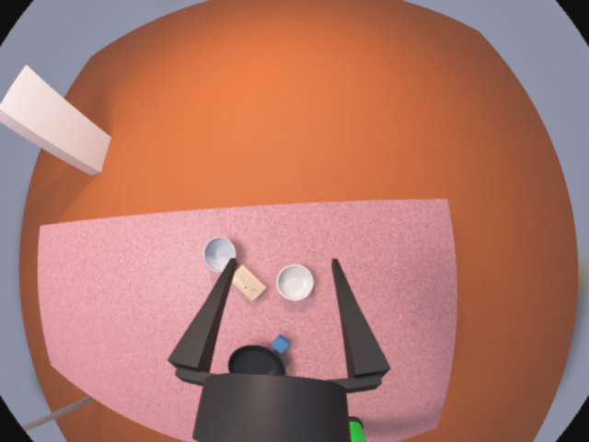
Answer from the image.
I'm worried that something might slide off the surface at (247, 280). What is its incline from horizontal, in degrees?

0 deg.

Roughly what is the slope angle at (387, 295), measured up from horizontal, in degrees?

0 deg.

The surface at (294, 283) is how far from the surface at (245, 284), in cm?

12 cm.

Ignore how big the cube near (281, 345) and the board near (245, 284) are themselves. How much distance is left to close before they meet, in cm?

10 cm.

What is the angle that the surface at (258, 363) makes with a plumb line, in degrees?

90 deg.

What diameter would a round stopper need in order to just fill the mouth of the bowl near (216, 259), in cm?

8 cm.

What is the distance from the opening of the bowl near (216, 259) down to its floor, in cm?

3 cm.

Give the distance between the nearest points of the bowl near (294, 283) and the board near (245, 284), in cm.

3 cm.

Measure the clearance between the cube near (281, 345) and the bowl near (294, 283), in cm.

9 cm.

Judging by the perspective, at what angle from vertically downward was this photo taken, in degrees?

12 deg.

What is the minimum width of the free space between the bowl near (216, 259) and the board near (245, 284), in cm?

2 cm.

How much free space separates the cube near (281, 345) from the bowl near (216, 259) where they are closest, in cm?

20 cm.

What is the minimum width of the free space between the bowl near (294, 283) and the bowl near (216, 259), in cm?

11 cm.

